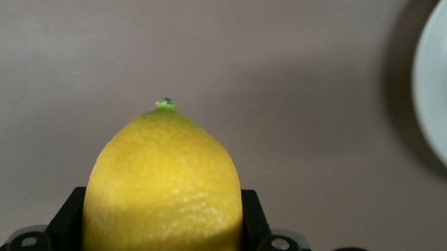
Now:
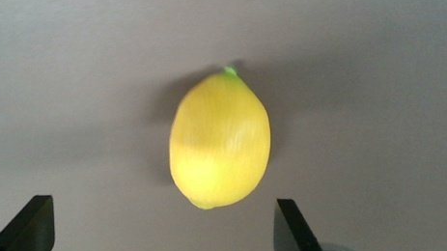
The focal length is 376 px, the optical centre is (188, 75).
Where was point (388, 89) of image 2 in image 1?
hidden
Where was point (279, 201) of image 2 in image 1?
on the gripper
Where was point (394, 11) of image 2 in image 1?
[203, 91]
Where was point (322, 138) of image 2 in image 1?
hidden
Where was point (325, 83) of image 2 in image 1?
hidden
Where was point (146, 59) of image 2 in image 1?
[8, 132]
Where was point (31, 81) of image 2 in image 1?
out of view
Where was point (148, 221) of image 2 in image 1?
out of view
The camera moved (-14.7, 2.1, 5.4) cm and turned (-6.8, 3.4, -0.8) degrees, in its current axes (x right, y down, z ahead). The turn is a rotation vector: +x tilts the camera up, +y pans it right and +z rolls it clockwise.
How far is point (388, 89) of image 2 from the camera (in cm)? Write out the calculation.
In image 1: hidden, so can't triangulate
Depth ≈ 26.9 cm
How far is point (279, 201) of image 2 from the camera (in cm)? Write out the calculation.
In image 1: it moves with the camera, so can't triangulate
Depth ≈ 14.5 cm
